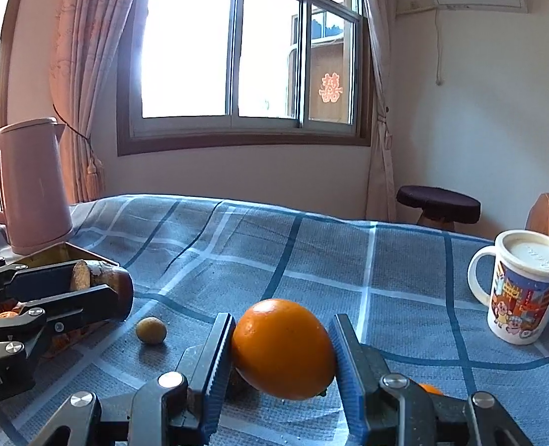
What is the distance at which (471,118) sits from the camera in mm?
1861

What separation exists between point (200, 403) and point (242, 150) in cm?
155.1

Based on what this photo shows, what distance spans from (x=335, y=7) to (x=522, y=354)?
90.23 inches

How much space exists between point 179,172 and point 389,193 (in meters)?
1.651

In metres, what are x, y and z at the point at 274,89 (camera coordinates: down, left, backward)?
(-0.811, -0.001, -1.726)

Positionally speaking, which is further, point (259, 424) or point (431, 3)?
point (431, 3)

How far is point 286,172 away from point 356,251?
4.800 ft

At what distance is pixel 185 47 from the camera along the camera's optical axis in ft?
4.206

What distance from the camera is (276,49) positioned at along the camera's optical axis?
1.648 meters

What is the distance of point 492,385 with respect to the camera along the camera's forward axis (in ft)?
0.590

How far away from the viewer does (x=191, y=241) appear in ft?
1.362

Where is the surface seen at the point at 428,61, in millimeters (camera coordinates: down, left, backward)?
(-1327, -1231, -1996)

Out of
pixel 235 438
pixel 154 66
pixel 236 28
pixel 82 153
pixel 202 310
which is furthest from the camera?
pixel 236 28

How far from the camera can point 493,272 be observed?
0.974 ft

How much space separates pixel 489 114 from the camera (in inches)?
68.69

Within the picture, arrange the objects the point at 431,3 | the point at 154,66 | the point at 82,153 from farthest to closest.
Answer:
the point at 431,3 → the point at 154,66 → the point at 82,153

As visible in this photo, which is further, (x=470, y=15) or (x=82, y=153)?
(x=470, y=15)

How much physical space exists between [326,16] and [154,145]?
5.156ft

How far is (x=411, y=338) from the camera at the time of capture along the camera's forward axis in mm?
252

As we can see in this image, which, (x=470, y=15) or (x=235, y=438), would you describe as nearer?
(x=235, y=438)

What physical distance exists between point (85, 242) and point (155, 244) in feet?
0.488

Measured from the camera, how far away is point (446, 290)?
1.027ft

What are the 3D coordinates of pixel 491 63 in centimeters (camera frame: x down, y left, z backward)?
(-122.3, -159.4, -160.9)
